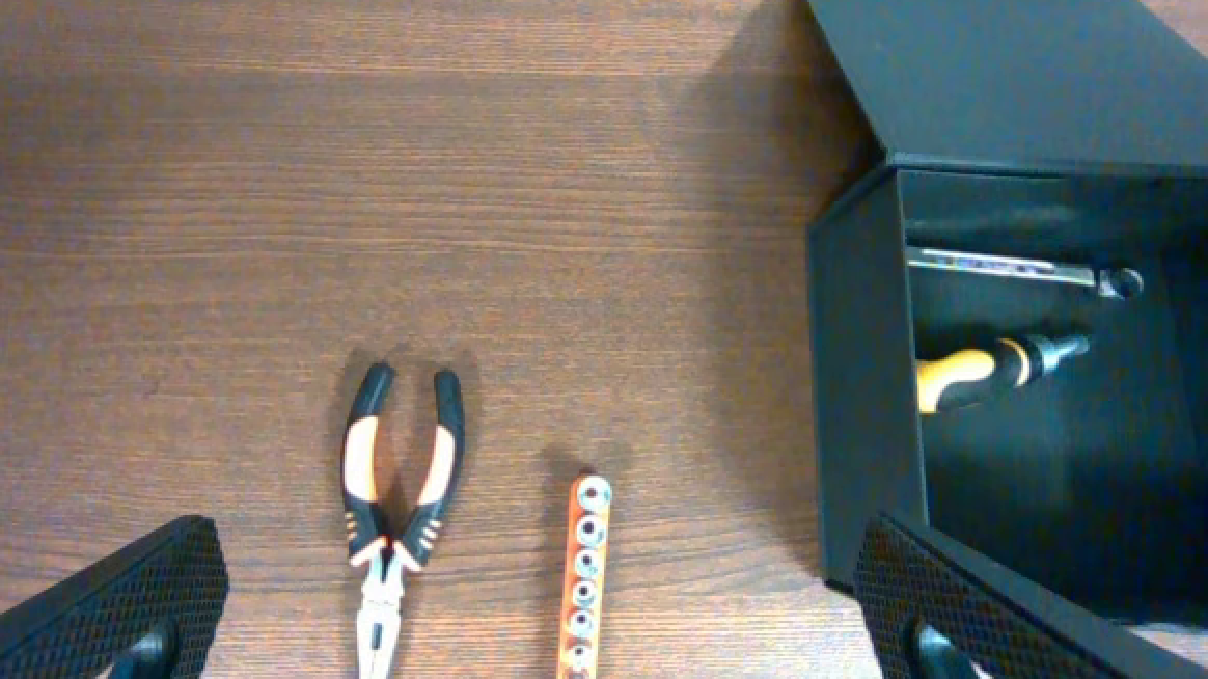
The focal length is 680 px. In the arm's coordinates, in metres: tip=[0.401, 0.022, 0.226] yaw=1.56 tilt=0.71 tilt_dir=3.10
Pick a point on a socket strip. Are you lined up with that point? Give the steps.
Socket strip: pixel (592, 493)
Going straight down, the gripper lands at: (529, 502)
Offset right in the image ≈ 0.029 m
Offset up in the image ≈ 0.004 m
Image right, in the arm's axes = (cos(yaw), sin(yaw)) = (cos(1.56), sin(1.56)) = (0.011, 1.000)
Image up, in the arm's axes = (-sin(yaw), cos(yaw)) = (-1.000, 0.011)
Move = offset right × image right + offset up × image up = 0.029 × (0.011, 1.000) + 0.004 × (-1.000, 0.011) = (-0.004, 0.029) m
Goal = tip + move = (0.401, 0.022) + (-0.004, 0.029) = (0.397, 0.051) m
Length of the move = √((-0.004)² + 0.029²) = 0.029 m
Lined up (within 0.02 m)? 0.029 ≥ 0.02, so no
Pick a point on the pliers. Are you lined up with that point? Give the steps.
Pliers: pixel (393, 555)
Going straight down, the gripper lands at: (529, 502)
Offset right in the image ≈ -0.061 m
Offset up in the image ≈ -0.024 m
Image right, in the arm's axes = (cos(yaw), sin(yaw)) = (cos(1.56), sin(1.56)) = (0.011, 1.000)
Image up, in the arm's axes = (-sin(yaw), cos(yaw)) = (-1.000, 0.011)
Move = offset right × image right + offset up × image up = -0.061 × (0.011, 1.000) + (-0.024) × (-1.000, 0.011) = (0.023, -0.061) m
Goal = tip + move = (0.401, 0.022) + (0.023, -0.061) = (0.424, -0.039) m
Length of the move = √(0.023² + (-0.061)²) = 0.065 m
Lined up (within 0.02 m)? 0.065 ≥ 0.02, so no
